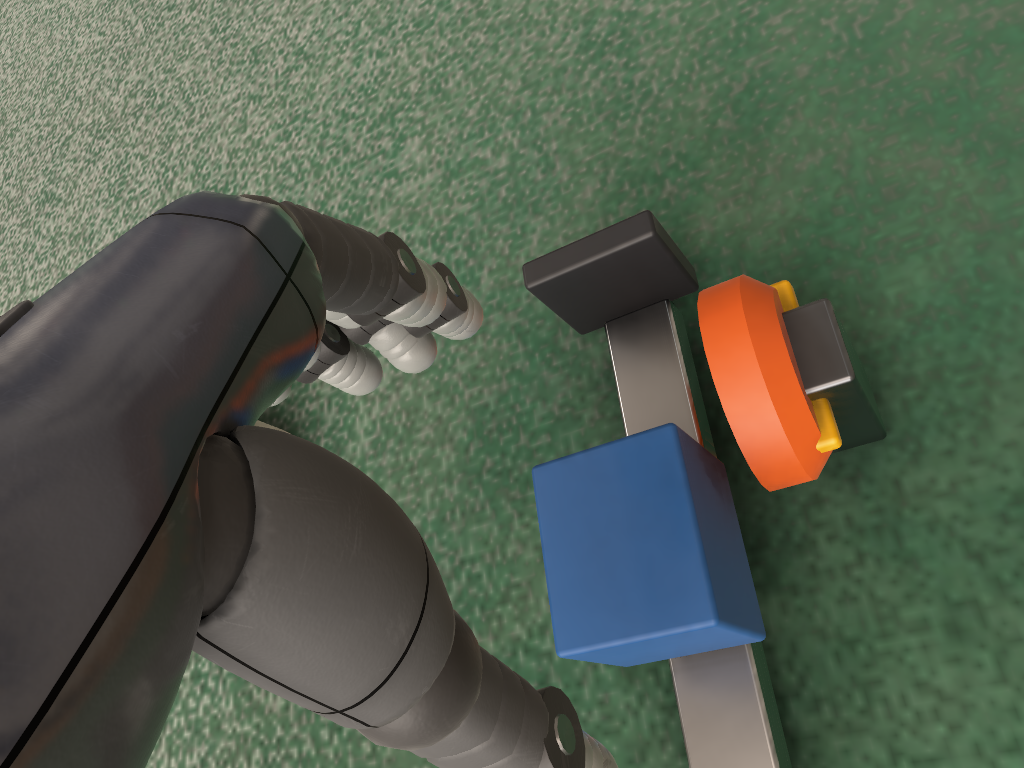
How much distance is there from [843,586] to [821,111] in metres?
0.200

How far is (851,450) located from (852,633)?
6.5cm

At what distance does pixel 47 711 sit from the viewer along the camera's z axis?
6.7 cm

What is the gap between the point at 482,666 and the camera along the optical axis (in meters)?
0.128

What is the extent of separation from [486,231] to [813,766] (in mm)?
286

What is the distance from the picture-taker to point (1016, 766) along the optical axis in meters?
0.247

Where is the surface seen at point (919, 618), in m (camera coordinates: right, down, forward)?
(0.135, 0.078, 0.273)

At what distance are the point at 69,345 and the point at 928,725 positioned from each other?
273 millimetres

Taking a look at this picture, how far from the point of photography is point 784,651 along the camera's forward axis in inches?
11.44

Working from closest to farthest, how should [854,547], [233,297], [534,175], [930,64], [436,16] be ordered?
[233,297] → [854,547] → [930,64] → [534,175] → [436,16]

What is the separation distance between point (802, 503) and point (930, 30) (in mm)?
205

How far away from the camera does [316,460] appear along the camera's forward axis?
0.103 metres

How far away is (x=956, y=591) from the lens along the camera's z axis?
0.270 m

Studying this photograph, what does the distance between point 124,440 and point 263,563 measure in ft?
0.070

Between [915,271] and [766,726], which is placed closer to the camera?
[766,726]

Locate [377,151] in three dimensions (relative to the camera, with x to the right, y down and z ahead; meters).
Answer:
(-0.082, -0.142, 0.504)

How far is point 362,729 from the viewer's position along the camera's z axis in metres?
0.118

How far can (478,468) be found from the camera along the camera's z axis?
385 millimetres

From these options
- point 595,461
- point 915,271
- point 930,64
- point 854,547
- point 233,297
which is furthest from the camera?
point 930,64

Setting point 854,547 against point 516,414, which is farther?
point 516,414

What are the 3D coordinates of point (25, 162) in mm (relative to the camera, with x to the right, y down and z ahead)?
(-455, -207, 771)

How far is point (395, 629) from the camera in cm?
10.7

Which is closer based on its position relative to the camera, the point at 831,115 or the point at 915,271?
the point at 915,271
